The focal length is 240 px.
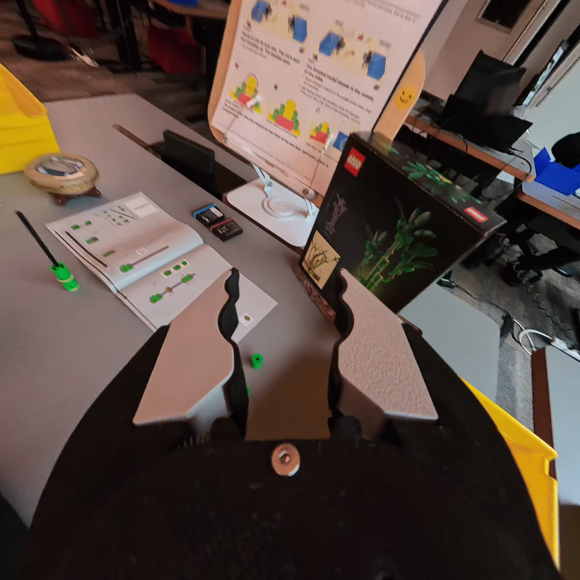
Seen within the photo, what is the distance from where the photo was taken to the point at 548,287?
1.995 m

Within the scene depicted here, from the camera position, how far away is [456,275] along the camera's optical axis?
181.8 centimetres

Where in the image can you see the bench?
(62, 329)

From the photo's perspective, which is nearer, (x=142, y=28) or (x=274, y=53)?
(x=274, y=53)

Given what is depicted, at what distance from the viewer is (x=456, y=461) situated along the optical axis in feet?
0.175

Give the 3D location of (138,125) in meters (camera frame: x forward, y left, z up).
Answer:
(0.671, 0.417, 0.453)

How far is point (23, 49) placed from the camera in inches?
82.02

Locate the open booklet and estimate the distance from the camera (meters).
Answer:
(150, 251), 0.421 meters

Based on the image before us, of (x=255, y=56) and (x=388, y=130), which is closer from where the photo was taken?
(x=388, y=130)

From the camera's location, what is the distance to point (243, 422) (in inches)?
12.55

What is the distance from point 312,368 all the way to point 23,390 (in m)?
0.362

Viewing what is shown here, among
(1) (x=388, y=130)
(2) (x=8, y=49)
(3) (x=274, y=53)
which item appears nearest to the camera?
(1) (x=388, y=130)

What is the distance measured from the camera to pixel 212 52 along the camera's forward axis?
1979 millimetres

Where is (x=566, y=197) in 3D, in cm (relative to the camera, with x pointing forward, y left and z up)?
(128.3, -146.0, 49.0)

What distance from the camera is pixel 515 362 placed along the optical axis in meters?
1.455

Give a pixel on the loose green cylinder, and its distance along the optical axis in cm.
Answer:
(256, 361), 35.1 cm

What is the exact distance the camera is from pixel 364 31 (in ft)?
1.067

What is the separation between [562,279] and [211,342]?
124.23 inches

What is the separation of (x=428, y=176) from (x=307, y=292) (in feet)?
0.886

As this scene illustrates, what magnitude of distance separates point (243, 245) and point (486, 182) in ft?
4.681
